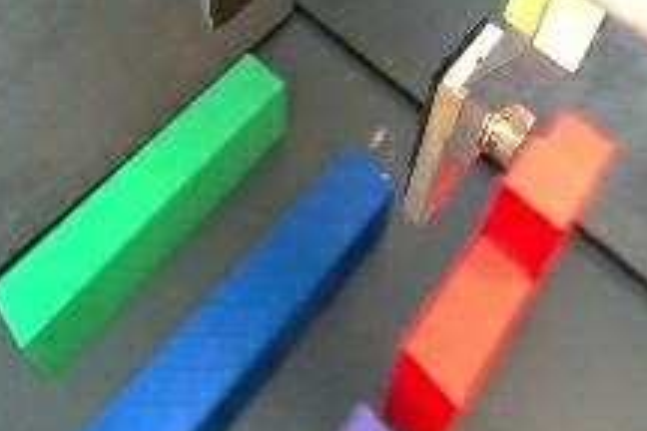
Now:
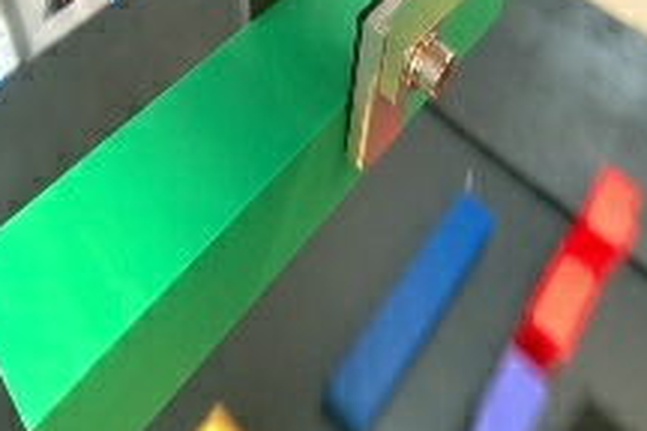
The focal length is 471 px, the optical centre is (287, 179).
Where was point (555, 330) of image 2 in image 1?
[446, 378]
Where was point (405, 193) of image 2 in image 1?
[285, 157]
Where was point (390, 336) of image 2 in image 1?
[195, 373]
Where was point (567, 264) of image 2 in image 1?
[479, 258]
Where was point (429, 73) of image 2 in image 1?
moved
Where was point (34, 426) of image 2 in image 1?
on the gripper
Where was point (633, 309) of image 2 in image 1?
[607, 329]
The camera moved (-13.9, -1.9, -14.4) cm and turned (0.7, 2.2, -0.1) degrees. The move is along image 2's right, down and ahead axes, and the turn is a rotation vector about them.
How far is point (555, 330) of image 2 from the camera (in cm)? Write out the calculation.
In image 1: (446, 378)
Lens distortion: small, but non-square pixels can throw off triangulation
Estimated depth ≈ 34.6 cm
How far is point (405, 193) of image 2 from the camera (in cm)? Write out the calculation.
In image 1: (285, 157)
Lens distortion: small
Corrected for the turn = (285, 157) rotated by (-0.7, -2.2, 0.1) degrees = (267, 163)
Shift in x = 267 - 405 = -138 px
Pixels from centre = 267 - 287 = -20 px
Depth = (focal length · move right - pixels from centre · move ahead) / shift = (471 · (-13.9) - (-20) · (-14.4)) / (-138) = (-6546.9 - 288) / (-138) = -6834.9 / (-138) = 49.5 cm
